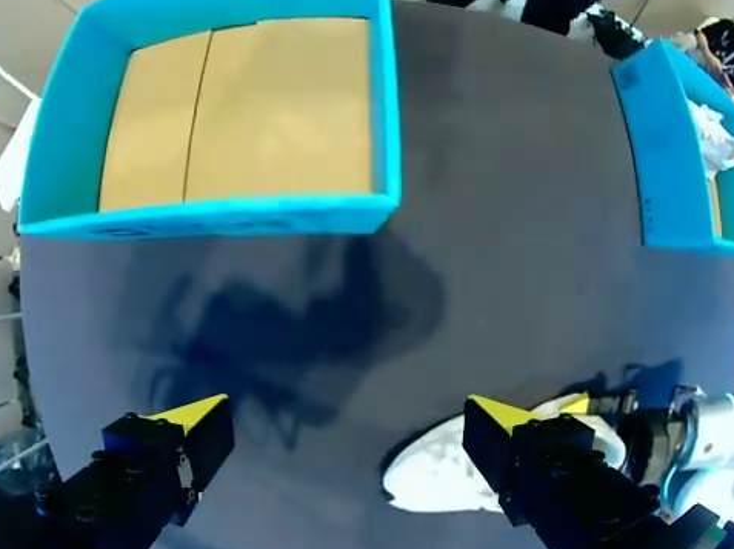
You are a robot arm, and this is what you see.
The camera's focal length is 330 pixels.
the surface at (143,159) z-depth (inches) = 12.4
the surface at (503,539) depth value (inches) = 14.3
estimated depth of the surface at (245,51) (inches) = 12.5
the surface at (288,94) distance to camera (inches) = 12.8
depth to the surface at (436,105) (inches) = 13.3
